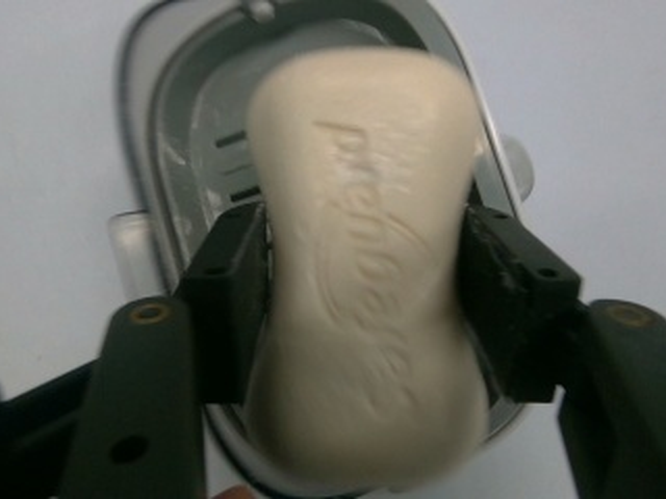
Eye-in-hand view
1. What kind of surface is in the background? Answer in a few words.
A plain, whitish surface.
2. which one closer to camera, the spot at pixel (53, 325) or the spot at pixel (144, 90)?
the spot at pixel (144, 90)
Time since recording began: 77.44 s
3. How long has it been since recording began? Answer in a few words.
77.44 seconds
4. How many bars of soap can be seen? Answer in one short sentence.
There is one bar of soap.
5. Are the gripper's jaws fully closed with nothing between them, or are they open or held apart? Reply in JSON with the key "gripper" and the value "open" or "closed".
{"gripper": "open"}
